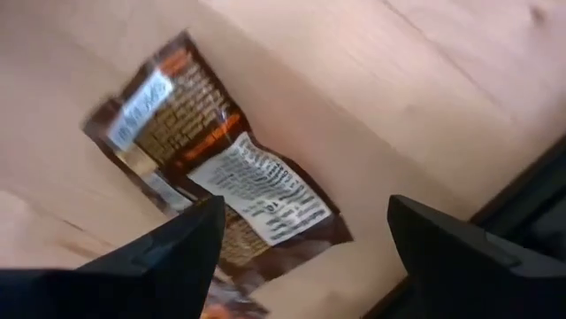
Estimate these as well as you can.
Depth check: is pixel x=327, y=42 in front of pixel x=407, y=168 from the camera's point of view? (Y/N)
Y
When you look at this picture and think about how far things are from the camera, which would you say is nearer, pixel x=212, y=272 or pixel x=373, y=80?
pixel x=212, y=272
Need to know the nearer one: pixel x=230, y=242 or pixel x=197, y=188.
pixel x=197, y=188
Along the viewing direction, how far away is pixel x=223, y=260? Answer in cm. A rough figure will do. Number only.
17
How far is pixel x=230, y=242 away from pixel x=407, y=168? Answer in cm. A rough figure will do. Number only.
11
